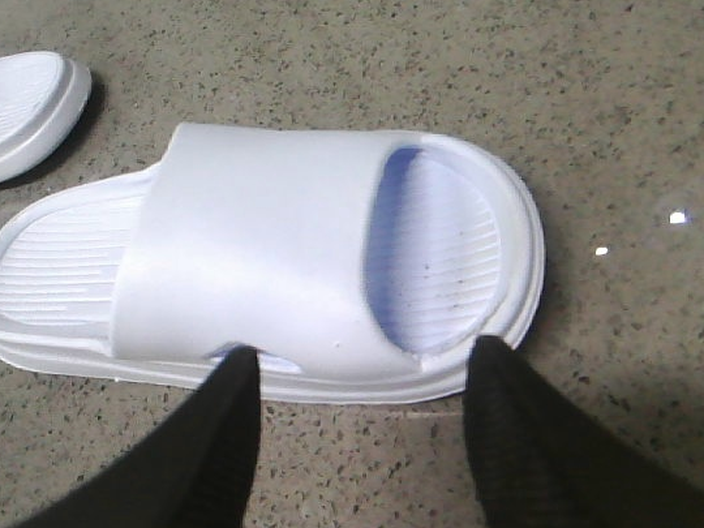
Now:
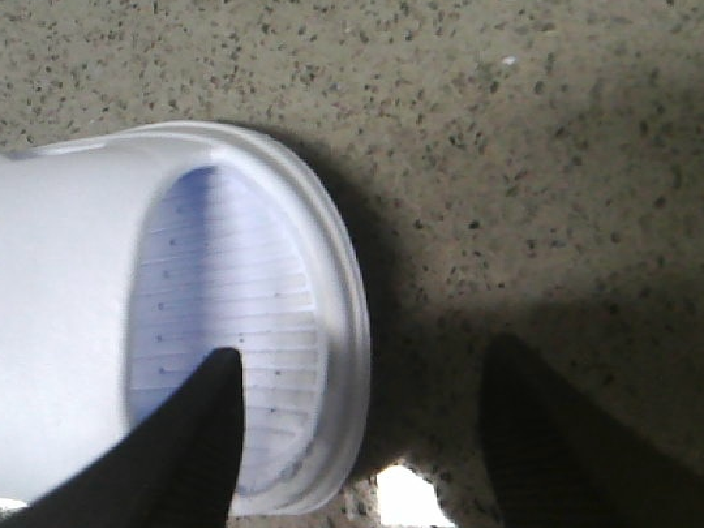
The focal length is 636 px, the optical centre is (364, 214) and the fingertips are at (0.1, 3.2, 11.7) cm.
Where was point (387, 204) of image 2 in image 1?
[541, 194]
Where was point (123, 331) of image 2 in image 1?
[361, 246]
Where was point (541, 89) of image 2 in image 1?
[663, 122]
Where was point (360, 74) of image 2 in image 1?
[522, 113]
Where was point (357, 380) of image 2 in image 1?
[534, 270]
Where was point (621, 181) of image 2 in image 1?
out of view
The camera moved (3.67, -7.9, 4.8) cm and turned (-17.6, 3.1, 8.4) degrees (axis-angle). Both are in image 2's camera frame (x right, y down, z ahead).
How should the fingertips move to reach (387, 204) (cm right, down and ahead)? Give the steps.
Match in image 1: (541, 194)
Lens distortion: small
With the camera's turn undone = (541, 194) rotated by (17.6, -3.1, -8.4) degrees = (495, -33)
Shift in y = -33 − 204 = -237 px
Pixels from centre = -33 − 214 = -247 px
Depth = (focal length × move down − pixels from centre × move ahead) / shift = (636 × (-7.9) − (-247) × 4.8) / (-237) = (-5024.4 − (-1185.6)) / (-237) = -3838.8 / (-237) = 16.2 cm
Right of the camera = (x − centre x) × depth / focal length = (387 − 364) × 16.2 / 636 = 0.6 cm
Down from the camera = (y − centre y) × depth / focal length = (204 − 214) × 16.2 / 636 = -0.3 cm
From the fingertips = (right, down, depth) − fingertips = (0.6, -0.3, 16.2) − (0.1, 3.2, 11.7) = (0.5, -3.5, 4.5) cm
Would the fingertips close on that exact spot? no
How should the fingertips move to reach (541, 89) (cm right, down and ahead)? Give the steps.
Match in image 1: (663, 122)
Lens distortion: small
With the camera's turn undone = (663, 122) rotated by (17.6, -3.1, -8.4) degrees = (619, -134)
Shift in y = -134 − 89 = -223 px
Pixels from centre = -134 − 214 = -348 px
Depth = (focal length × move down − pixels from centre × move ahead) / shift = (636 × (-7.9) − (-348) × 4.8) / (-223) = (-5024.4 − (-1670.4)) / (-223) = -3354 / (-223) = 15.0 cm
Right of the camera = (x − centre x) × depth / focal length = (541 − 364) × 15.0 / 636 = 4.2 cm
Down from the camera = (y − centre y) × depth / focal length = (89 − 214) × 15.0 / 636 = -2.9 cm
From the fingertips = (right, down, depth) − fingertips = (4.2, -2.9, 15.0) − (0.1, 3.2, 11.7) = (4.1, -6.1, 3.3) cm
Would the fingertips close on that exact spot? no
